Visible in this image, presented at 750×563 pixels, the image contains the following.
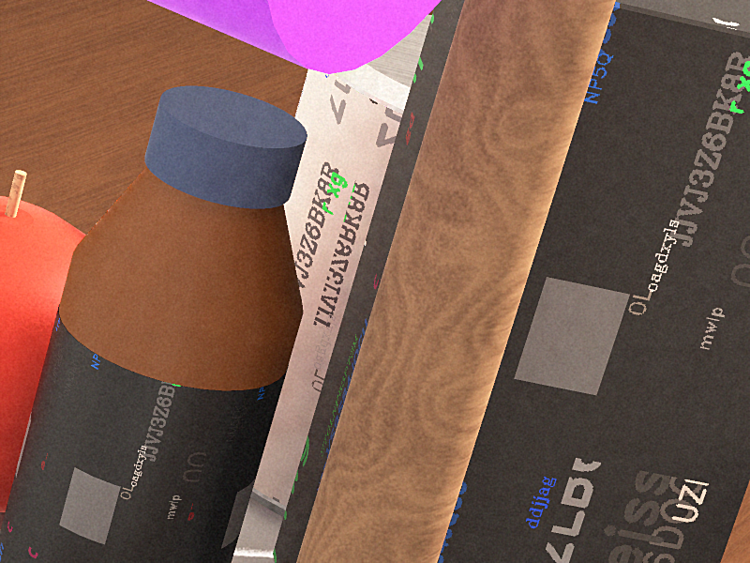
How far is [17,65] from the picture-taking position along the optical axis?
3450 millimetres

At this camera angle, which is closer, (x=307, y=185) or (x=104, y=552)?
(x=104, y=552)

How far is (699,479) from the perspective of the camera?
0.625m

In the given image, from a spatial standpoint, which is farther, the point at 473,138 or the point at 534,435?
the point at 534,435

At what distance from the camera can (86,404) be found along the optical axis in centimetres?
62.9

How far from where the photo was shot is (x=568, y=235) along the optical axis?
60.0 centimetres

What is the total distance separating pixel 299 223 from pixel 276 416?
0.046m

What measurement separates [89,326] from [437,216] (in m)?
0.105

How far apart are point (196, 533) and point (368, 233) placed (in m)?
0.090

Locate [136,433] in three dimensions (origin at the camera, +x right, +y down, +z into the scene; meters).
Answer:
(-0.047, 0.030, 0.626)

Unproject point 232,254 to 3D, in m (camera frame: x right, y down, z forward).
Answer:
(-0.028, -0.005, 0.621)

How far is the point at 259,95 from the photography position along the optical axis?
358.0 centimetres

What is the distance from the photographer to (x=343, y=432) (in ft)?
1.864

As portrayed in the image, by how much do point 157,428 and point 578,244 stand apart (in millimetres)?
92

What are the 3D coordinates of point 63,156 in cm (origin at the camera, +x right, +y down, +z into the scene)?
(-31.8, -12.8, 323.6)

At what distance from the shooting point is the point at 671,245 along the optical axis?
1.981 feet

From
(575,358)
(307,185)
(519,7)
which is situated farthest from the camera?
(307,185)

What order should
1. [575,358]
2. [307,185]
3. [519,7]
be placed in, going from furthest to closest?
[307,185], [575,358], [519,7]

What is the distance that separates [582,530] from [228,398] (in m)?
0.075

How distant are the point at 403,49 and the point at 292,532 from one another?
11.4cm

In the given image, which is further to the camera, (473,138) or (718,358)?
(718,358)

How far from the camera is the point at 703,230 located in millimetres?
603

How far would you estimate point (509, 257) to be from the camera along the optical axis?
21.63 inches
